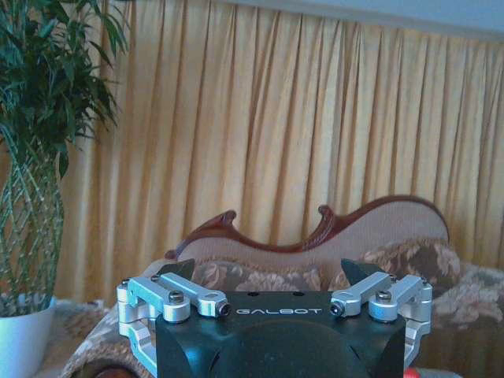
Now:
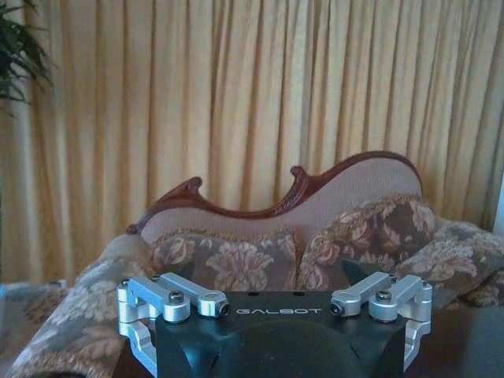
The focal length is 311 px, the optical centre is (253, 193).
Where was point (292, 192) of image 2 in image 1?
[319, 229]
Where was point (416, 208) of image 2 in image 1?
[441, 251]
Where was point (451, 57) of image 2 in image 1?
[477, 110]
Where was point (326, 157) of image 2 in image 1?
[353, 199]
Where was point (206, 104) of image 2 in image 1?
[243, 146]
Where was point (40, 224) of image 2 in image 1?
[88, 246]
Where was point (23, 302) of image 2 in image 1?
[64, 318]
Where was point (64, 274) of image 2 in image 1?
[103, 294]
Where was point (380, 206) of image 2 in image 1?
[404, 247]
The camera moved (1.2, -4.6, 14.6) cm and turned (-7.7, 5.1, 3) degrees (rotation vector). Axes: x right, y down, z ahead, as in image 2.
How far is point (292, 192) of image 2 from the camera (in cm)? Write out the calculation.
Same point in image 1: (319, 229)
Lens distortion: small
Corrected for the turn = (319, 229) rotated by (7.7, -5.1, -3) degrees = (291, 184)
Parallax in y = 184 - 192 = -8 px, too small to triangulate
Depth ≈ 175.5 cm
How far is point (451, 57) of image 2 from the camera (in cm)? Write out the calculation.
Same point in image 1: (477, 110)
Lens distortion: small
Corrected for the turn = (477, 110) rotated by (7.7, -5.1, -3) degrees = (441, 59)
Parallax in x = 441 - 451 = -10 px
Pixels from centre = 441 - 253 = 188 px
Depth = (focal length · move right - pixels from centre · move ahead) / parallax = (311 · 1.2 - 188 · 14.6) / (-10) = (373.2 - 2744.8) / (-10) = -2371.6 / (-10) = 237.2 cm
